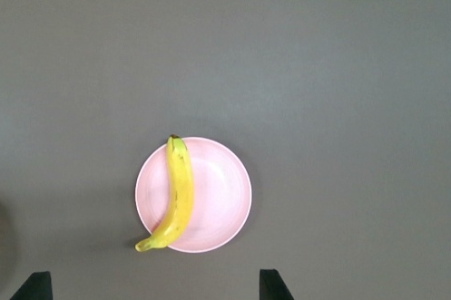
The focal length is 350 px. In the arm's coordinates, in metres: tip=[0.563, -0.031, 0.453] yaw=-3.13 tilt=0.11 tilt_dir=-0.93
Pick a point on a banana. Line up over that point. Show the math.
Banana: at (181, 190)
Going straight down, the gripper lands at: (186, 178)
Error right in the picture ≈ -0.007 m
Error up in the picture ≈ -0.019 m
Picture right, in the arm's axes = (cos(yaw), sin(yaw)) = (cos(-3.13), sin(-3.13)) = (-1.000, -0.012)
Picture up, in the arm's axes = (-sin(yaw), cos(yaw)) = (0.012, -1.000)
Move = error right × picture right + error up × picture up = -0.007 × (-1.000, -0.012) + (-0.019) × (0.012, -1.000) = (0.007, 0.019) m
New position = tip + move = (0.563, -0.031) + (0.007, 0.019) = (0.570, -0.012) m
Length of the move = √(0.007² + 0.019²) = 0.02025 m
Lined up before moving (within 0.02 m)? 0.02025 ≥ 0.02, so no
